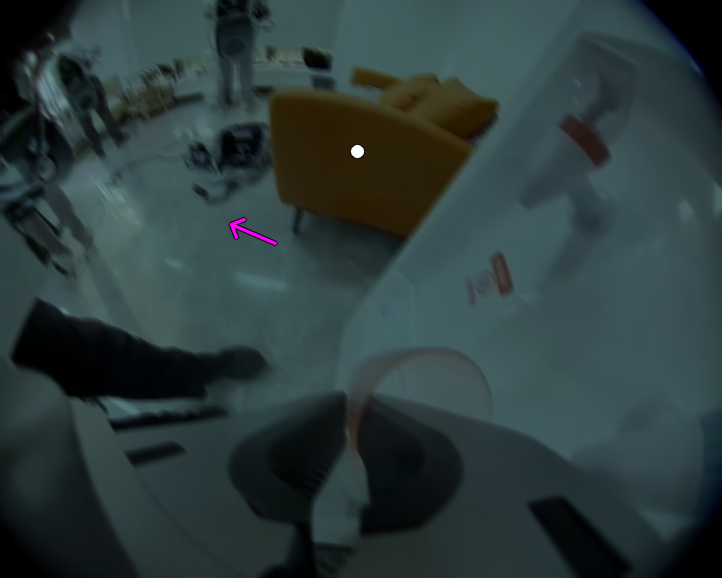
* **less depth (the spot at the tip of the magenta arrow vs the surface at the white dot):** The surface at the white dot
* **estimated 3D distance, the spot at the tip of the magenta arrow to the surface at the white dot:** 63.8 centimetres
